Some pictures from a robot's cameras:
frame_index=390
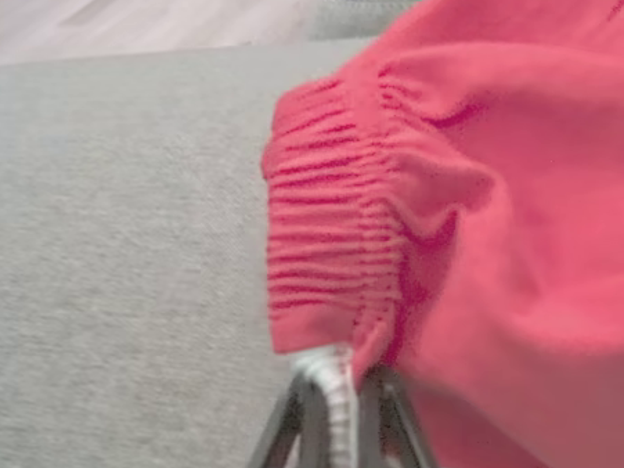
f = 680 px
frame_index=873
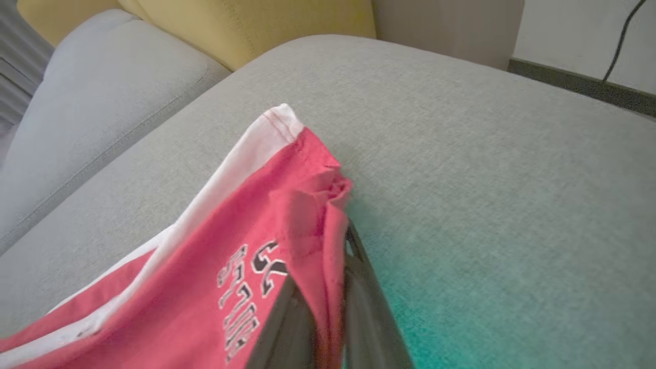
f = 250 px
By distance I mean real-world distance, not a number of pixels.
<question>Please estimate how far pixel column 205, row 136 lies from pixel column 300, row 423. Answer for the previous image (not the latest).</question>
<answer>The direct distance between pixel column 205, row 136 and pixel column 300, row 423 works out to 17.7 cm.</answer>
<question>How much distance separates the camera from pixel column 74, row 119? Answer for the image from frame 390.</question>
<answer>The camera's distance to pixel column 74, row 119 comes out to 29.4 cm.</answer>
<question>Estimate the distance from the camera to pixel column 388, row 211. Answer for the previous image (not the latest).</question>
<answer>Along the camera's viewing axis, pixel column 388, row 211 is 10.2 cm out.</answer>
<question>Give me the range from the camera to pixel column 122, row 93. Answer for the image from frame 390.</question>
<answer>The z-distance from the camera to pixel column 122, row 93 is 31.2 cm.</answer>
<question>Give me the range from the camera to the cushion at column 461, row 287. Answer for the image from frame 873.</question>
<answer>The depth of the cushion at column 461, row 287 is 12.1 cm.</answer>
